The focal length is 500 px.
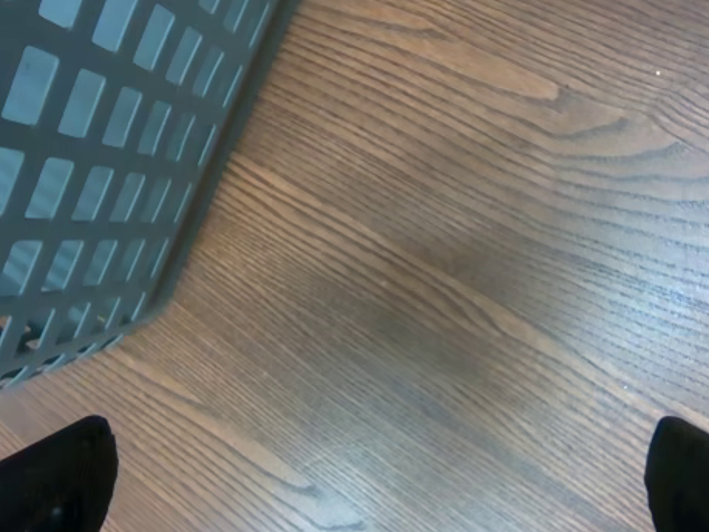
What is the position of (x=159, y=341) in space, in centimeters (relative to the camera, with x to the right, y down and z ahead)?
(-13.7, 5.3, 35.9)

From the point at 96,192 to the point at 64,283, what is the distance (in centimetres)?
4.7

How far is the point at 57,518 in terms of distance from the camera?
8.6 centimetres

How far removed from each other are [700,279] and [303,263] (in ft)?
0.74

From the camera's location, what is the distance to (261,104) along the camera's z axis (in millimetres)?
332

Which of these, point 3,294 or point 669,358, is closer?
point 3,294

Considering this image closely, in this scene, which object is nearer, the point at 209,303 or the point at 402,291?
the point at 402,291

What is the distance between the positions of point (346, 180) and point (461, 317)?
110 millimetres

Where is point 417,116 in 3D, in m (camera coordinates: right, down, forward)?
(0.038, -0.090, 0.301)

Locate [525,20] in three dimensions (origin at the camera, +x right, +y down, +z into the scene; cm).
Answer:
(9.8, -13.9, 28.1)

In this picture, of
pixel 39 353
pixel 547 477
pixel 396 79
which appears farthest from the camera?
pixel 396 79

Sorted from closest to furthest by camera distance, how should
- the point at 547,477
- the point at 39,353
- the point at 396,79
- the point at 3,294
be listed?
the point at 3,294 → the point at 39,353 → the point at 547,477 → the point at 396,79

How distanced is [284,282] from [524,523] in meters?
0.20

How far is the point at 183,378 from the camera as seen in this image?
1.159 ft

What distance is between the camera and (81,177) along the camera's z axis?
0.21m

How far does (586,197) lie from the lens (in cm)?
27.3

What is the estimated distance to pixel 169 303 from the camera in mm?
356

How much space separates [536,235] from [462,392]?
10.1cm

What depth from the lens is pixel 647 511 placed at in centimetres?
8.2

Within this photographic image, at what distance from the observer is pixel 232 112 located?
12.20 inches

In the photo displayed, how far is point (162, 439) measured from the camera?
1.180 feet

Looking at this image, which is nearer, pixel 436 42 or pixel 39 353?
pixel 39 353

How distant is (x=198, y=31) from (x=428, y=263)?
0.17m
